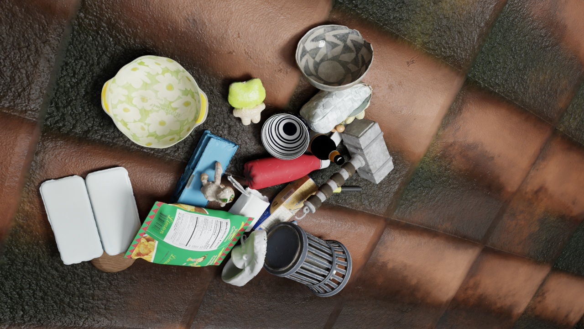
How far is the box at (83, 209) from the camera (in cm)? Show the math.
Opposite edges: (49, 222), (136, 204)
True size parallel to the image plane ≈ 20.4 cm
Size in the image = √((136 - 49)² + (222 - 204)²) = 89 px
Focal length ≈ 420 px
Depth = focal length · true size / size in the image = 420 · 20.4 / 89 = 96.3 cm
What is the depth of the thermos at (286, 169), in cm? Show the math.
Opposite edges: (246, 180), (329, 161)
True size parallel to the image plane ≈ 22.3 cm
Size in the image = √((329 - 246)² + (180 - 161)²) = 85 px
Depth = focal length · true size / size in the image = 420 · 22.3 / 85 = 110.2 cm
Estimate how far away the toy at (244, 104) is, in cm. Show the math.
Opposite edges: (247, 80), (247, 125)
True size parallel to the image plane ≈ 10.7 cm
Size in the image = 125 - 80 = 45 px
Depth = focal length · true size / size in the image = 420 · 10.7 / 45 = 99.9 cm
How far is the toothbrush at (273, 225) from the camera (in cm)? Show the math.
Opposite edges: (240, 237), (296, 221)
True size parallel to the image plane ≈ 16.5 cm
Size in the image = √((296 - 240)² + (237 - 221)²) = 58 px
Depth = focal length · true size / size in the image = 420 · 16.5 / 58 = 119.5 cm
